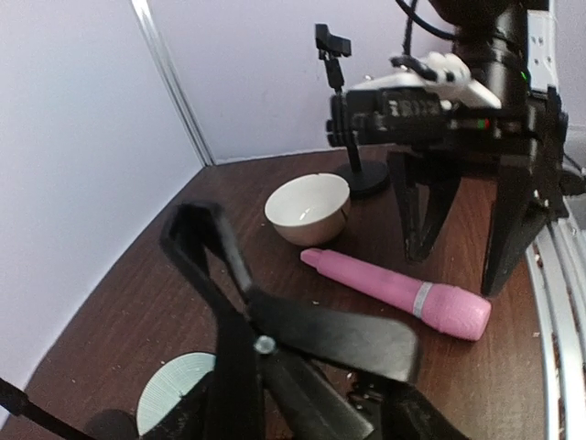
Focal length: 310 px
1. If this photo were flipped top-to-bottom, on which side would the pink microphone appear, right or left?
Right
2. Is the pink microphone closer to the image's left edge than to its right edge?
No
